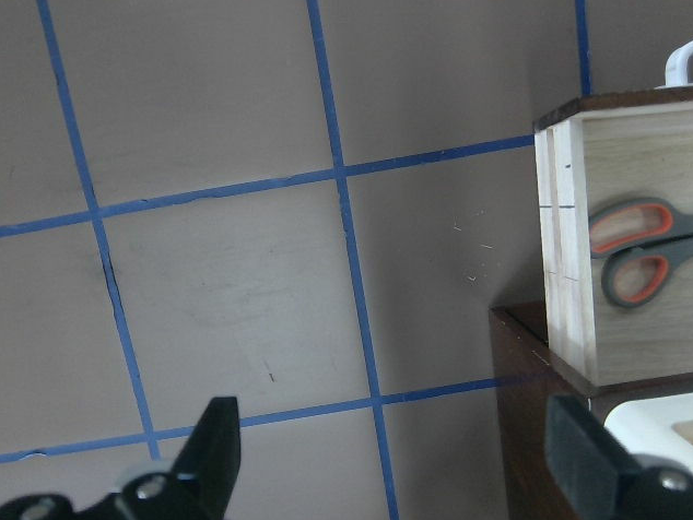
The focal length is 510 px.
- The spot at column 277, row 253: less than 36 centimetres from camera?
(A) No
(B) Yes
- A
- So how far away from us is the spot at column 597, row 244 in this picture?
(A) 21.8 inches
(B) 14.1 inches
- B
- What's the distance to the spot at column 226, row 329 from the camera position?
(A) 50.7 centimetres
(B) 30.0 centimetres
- A
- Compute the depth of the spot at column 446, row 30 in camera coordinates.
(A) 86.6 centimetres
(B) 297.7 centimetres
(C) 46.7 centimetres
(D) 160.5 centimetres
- C
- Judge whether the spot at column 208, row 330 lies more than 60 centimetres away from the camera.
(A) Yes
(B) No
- B
